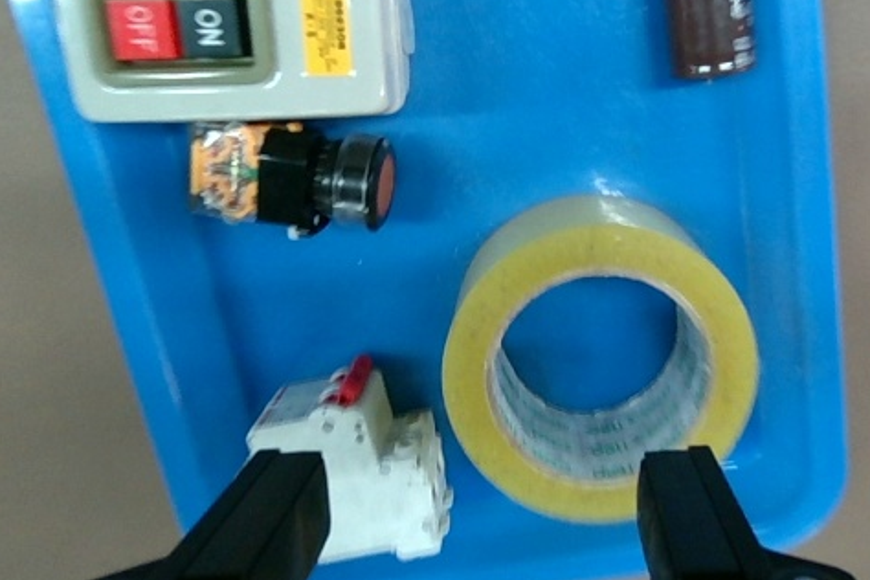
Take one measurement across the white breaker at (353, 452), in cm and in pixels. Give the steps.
Actual span ≈ 8.1 cm
Edges: (309, 382), (419, 556)
Span in pixels = √((419 - 309)² + (556 - 382)²) = 206 px
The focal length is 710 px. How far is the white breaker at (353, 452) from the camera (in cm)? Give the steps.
Distance from the camera = focal length · actual span / span in pixels = 710 · 8.1 / 206 = 27.9 cm
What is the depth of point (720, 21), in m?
0.240
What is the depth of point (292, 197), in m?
0.247
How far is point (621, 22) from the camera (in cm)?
26.4
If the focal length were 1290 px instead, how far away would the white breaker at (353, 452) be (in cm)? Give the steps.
Distance from the camera = focal length · actual span / span in pixels = 1290 · 8.1 / 206 = 50.7 cm
